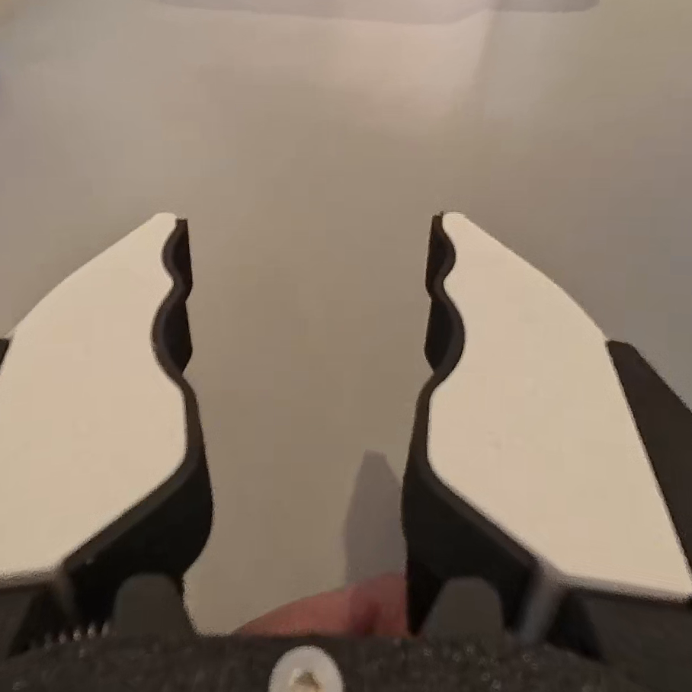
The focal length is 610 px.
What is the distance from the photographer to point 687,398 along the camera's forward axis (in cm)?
19.3

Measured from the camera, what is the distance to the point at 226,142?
29.4cm

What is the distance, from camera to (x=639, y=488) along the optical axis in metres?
0.07

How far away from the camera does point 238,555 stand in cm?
18.0

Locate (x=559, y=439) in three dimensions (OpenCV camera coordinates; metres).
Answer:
(0.026, 0.011, 0.080)

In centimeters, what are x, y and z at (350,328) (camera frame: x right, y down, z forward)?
(0.1, -0.8, 22.1)

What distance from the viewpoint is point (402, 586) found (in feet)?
0.56

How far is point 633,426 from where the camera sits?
8.2 centimetres

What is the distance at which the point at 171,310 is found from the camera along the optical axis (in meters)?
0.10

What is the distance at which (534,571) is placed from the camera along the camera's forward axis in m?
0.07
